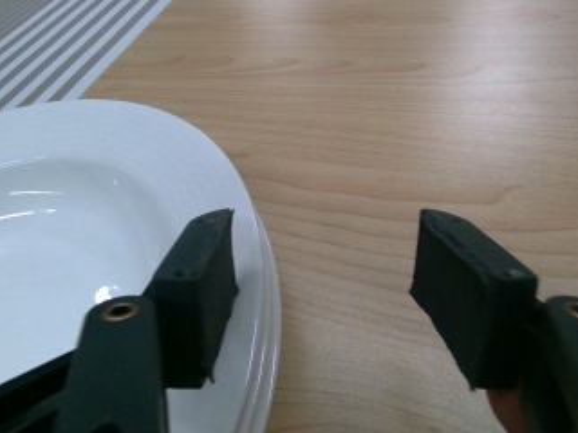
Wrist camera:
### Camera-to-point (188, 287) range in inches? Reply in plain English.
The range from the camera to point (188, 287) is 2.7 inches.

### depth of the placemat
Give it in inches. Reply in plain English.
The placemat is at a depth of 14.0 inches.

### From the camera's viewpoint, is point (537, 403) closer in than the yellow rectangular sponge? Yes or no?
I'd need a view that shows the yellow rectangular sponge, and this one doesn't.

